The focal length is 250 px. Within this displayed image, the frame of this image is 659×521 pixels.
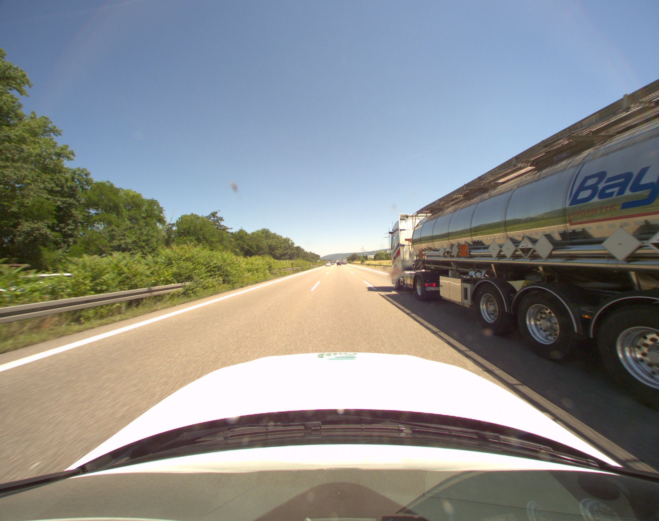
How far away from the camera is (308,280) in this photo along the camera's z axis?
818 inches

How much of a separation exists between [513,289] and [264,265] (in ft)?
63.7

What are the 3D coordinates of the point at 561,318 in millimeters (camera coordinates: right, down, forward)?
(3200, 833, 3476)

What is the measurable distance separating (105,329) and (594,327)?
9168 millimetres

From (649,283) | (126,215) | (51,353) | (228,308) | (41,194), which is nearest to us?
(649,283)

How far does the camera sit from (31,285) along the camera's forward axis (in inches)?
249

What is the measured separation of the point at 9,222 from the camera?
85.4ft

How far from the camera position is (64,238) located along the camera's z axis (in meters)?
29.4

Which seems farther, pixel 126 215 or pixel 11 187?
pixel 126 215

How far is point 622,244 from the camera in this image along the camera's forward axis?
2753 millimetres

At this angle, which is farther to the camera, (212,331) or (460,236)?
(460,236)

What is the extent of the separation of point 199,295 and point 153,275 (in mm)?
2014

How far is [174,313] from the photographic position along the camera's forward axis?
7724 millimetres

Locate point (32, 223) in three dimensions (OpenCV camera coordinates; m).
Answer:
(-28.69, -3.28, 23.44)

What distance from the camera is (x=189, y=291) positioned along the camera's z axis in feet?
35.0

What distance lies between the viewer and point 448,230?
7.37 m

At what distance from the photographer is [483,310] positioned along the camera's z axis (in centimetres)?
587

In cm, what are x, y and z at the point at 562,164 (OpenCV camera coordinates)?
(364, -148, 393)

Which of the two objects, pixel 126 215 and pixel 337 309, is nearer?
pixel 337 309

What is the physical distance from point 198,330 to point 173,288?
4585 millimetres

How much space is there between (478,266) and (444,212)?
3.02 metres

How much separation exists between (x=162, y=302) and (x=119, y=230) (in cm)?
3803

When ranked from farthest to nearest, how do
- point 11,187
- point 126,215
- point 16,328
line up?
point 126,215 > point 11,187 > point 16,328
